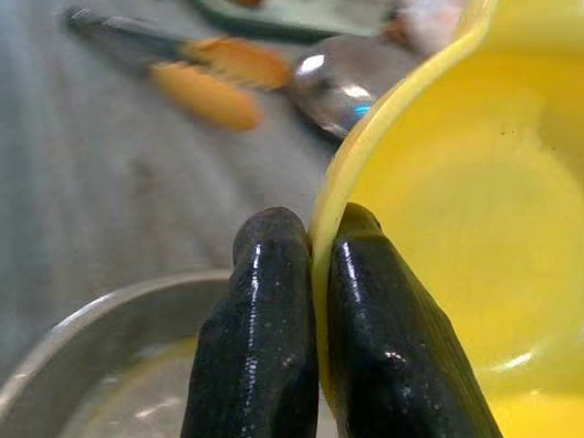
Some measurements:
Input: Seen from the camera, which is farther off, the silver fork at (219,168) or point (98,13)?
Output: Silver fork not visible
